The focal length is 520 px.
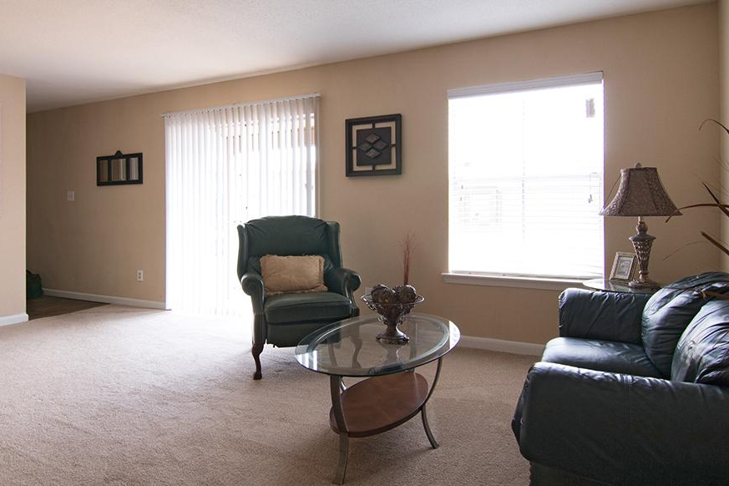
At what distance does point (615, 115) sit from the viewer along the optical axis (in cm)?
385

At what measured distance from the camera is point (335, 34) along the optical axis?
398 centimetres

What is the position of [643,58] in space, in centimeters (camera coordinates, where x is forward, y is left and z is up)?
(375, -194, 130)

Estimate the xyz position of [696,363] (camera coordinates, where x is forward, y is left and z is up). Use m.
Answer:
(1.71, -1.00, -0.36)

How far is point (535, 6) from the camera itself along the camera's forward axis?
355 centimetres

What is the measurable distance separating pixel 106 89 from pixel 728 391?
6.08m

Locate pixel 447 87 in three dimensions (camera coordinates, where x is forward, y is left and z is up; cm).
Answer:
(434, -68, 131)

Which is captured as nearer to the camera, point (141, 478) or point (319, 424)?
point (141, 478)

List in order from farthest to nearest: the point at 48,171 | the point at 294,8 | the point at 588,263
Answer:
the point at 48,171 > the point at 588,263 > the point at 294,8

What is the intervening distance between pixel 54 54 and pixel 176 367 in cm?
293

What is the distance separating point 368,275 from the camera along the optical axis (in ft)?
15.5

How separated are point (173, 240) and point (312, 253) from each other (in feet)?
7.32

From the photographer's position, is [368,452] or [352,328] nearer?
[368,452]

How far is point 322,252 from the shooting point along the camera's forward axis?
4310 millimetres

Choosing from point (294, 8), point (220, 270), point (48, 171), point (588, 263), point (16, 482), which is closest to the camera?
point (16, 482)

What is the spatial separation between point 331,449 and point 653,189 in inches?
92.9

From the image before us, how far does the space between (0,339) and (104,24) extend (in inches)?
114

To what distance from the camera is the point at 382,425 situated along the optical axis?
2.29 m

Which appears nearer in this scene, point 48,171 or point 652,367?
point 652,367

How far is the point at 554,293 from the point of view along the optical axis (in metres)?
4.12

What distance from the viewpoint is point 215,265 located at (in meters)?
5.44

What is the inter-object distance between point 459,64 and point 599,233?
1708 mm

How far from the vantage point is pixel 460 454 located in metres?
2.46
